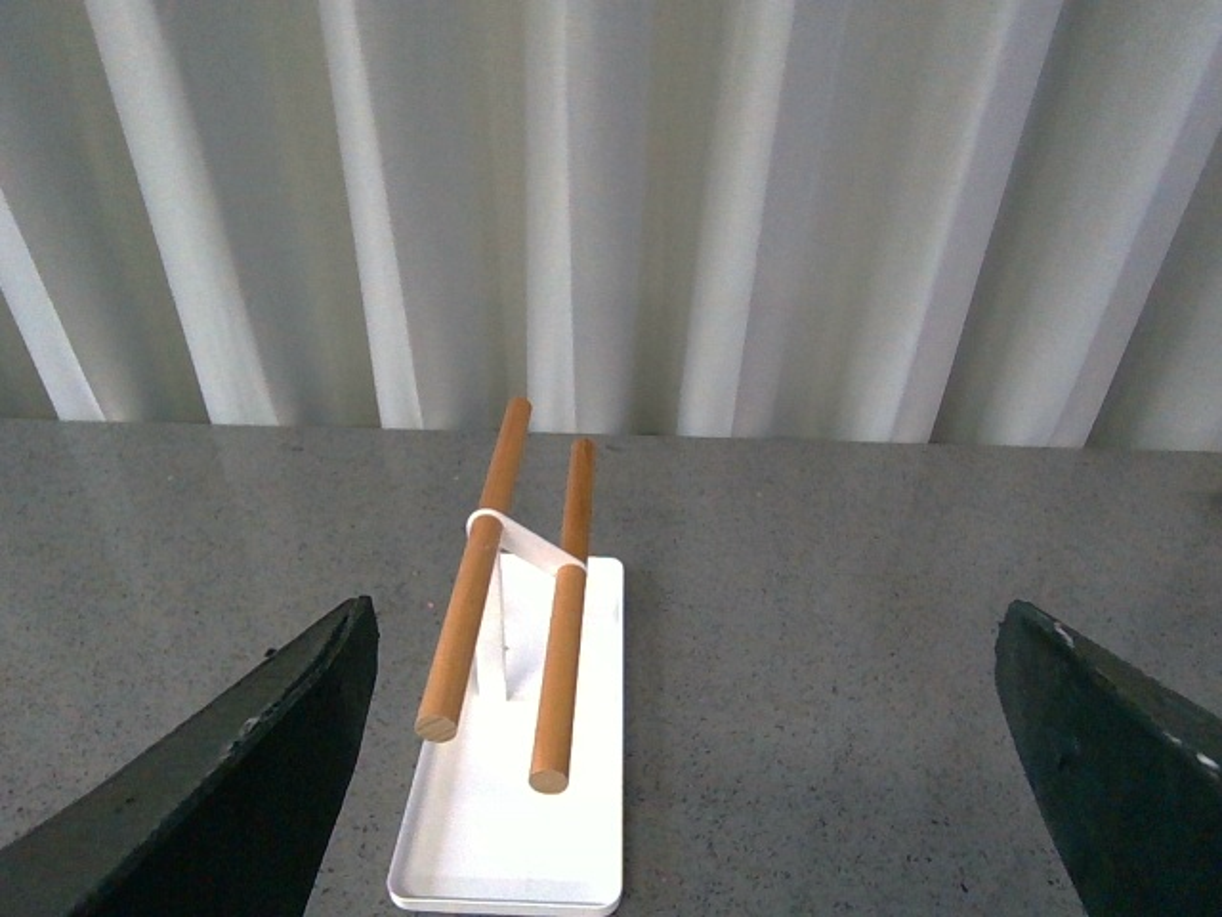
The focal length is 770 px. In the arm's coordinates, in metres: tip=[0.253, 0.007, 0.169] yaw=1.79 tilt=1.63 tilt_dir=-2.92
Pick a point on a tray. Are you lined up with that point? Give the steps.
Tray: pixel (518, 805)
Going straight down, the gripper lands: below the picture
Error right in the picture ≈ -0.047 m
Error up in the picture ≈ 0.183 m
Picture right, in the arm's axes = (cos(yaw), sin(yaw)) = (cos(1.79), sin(1.79)) = (-0.217, 0.976)
Picture up, in the arm's axes = (-sin(yaw), cos(yaw)) = (-0.976, -0.217)
Move = error right * picture right + error up * picture up = -0.047 * (-0.217, 0.976) + 0.183 * (-0.976, -0.217) = (-0.168, -0.086) m
New position = tip + move = (0.253, 0.007) + (-0.168, -0.086) = (0.085, -0.079) m
Length of the move = sqrt((-0.168)^2 + (-0.086)^2) = 0.189 m
Lined up (within 0.02 m)? 0.189 >= 0.02, so no
